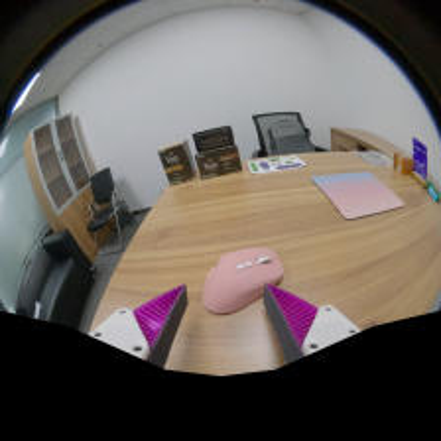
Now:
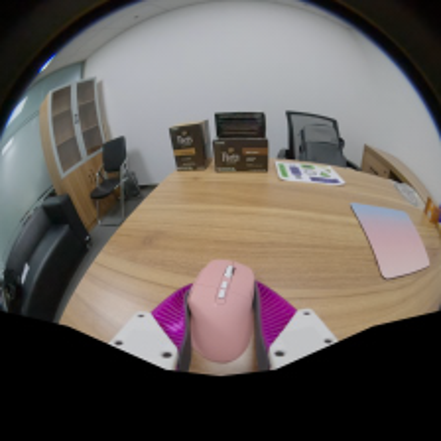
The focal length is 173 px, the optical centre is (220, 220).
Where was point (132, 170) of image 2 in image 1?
[122, 198]
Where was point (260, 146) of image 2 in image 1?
[232, 152]
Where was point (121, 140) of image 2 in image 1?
[106, 171]
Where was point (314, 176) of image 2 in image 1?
[279, 165]
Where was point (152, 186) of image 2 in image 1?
[144, 209]
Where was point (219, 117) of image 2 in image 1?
[196, 136]
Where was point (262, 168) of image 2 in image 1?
[237, 168]
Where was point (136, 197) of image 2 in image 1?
[131, 224]
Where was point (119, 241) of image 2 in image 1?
[139, 241]
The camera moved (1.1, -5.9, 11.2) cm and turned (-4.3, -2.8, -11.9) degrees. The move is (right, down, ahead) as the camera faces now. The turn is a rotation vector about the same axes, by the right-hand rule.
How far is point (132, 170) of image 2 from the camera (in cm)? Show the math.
Match in image 1: (122, 198)
Lens distortion: too large to triangulate
Depth by eye ≈ 204.6 cm
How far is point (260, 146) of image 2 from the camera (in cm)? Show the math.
Match in image 1: (232, 152)
Lens distortion: too large to triangulate
Depth by eye ≈ 41.6 cm
